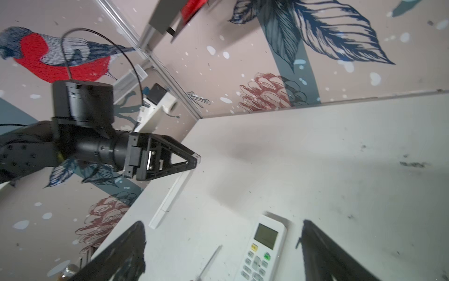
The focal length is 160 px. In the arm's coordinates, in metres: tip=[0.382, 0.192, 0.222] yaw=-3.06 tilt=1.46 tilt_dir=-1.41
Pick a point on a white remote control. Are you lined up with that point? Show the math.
White remote control: pixel (258, 266)
Going straight down, the gripper lands: below the image
Gap right in the image: about -0.057 m
Gap up in the image: about 0.046 m
Image right, in the arm's axes = (cos(yaw), sin(yaw)) = (cos(-3.06), sin(-3.06)) = (-0.997, -0.082)
Image up, in the arm's axes = (-sin(yaw), cos(yaw)) = (0.082, -0.997)
Move = gap right * image right + gap up * image up = -0.057 * (-0.997, -0.082) + 0.046 * (0.082, -0.997) = (0.061, -0.041) m
Goal = tip + move = (0.382, 0.192) + (0.061, -0.041) = (0.443, 0.151) m
Distance to move = sqrt(0.061^2 + (-0.041)^2) = 0.073 m
Lined up (within 0.02 m)? 0.073 >= 0.02, so no
